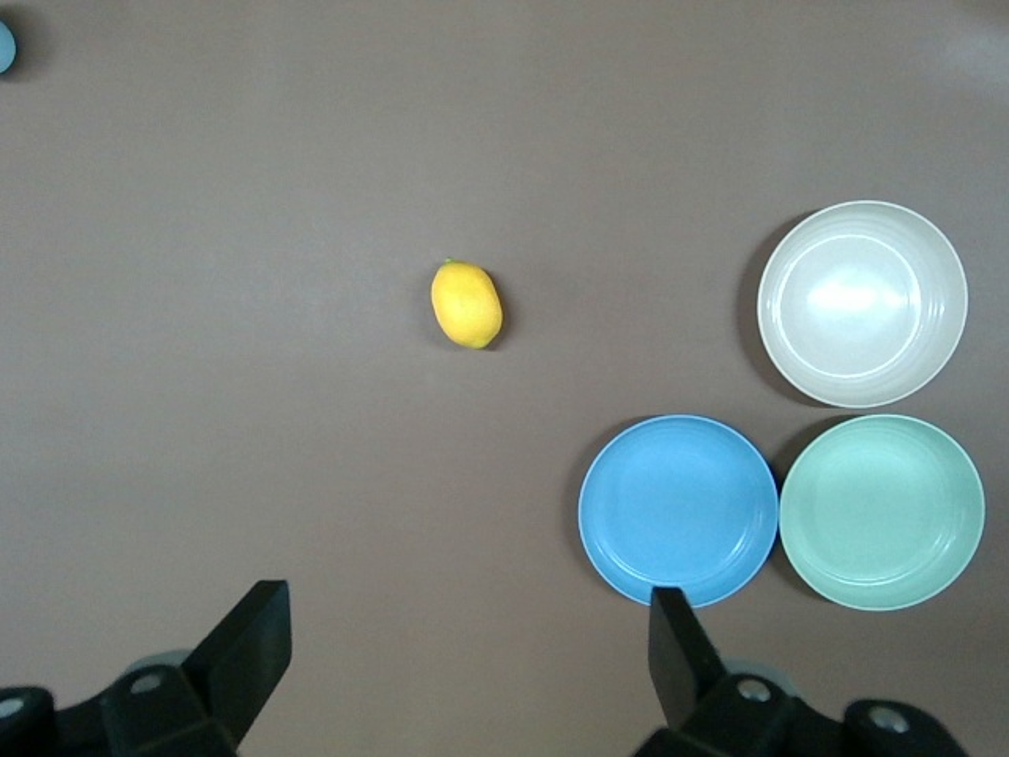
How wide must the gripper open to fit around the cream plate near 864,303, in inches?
7.9
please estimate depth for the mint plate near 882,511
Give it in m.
0.613
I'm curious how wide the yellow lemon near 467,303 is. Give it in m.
0.066
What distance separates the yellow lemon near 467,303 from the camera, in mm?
557
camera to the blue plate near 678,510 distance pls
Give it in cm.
62.5
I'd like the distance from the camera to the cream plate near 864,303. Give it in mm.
598
